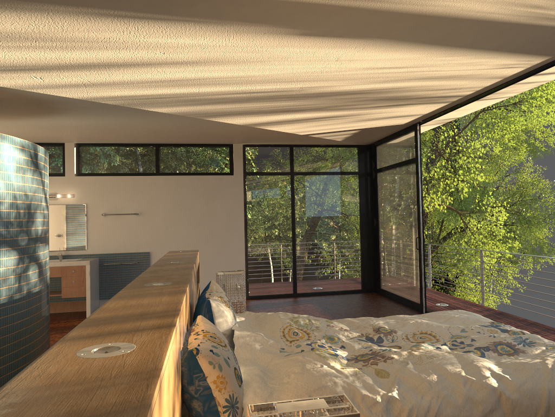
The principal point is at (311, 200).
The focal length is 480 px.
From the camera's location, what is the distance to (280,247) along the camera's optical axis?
776 centimetres

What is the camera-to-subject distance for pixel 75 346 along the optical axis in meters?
1.27

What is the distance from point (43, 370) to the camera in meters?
1.06

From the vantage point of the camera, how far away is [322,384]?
6.17ft

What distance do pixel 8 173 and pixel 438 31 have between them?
226cm

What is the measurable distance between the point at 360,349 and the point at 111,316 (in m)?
1.32

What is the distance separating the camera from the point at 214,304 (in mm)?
2571

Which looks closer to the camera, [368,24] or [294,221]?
[368,24]

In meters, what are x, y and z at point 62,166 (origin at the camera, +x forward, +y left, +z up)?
(7.10, 3.69, 0.51)

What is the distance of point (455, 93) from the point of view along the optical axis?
4.50m

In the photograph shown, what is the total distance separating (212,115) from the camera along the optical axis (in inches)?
140

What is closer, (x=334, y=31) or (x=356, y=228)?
(x=334, y=31)

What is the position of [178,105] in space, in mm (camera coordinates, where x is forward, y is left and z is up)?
(3078, 850, 614)

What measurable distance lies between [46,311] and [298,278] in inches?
208

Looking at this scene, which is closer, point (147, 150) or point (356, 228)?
point (147, 150)

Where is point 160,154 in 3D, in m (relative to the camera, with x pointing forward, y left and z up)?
(7.40, 2.32, 0.72)

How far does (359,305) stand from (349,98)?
3865 mm

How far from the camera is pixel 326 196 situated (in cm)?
796

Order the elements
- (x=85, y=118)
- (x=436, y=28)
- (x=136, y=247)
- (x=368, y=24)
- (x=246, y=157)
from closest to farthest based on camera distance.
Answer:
(x=368, y=24), (x=436, y=28), (x=85, y=118), (x=136, y=247), (x=246, y=157)

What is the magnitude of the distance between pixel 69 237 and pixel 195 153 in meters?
2.20

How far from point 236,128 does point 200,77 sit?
204 centimetres

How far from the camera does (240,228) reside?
7.54m

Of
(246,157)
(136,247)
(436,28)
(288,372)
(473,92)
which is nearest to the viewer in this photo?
(288,372)
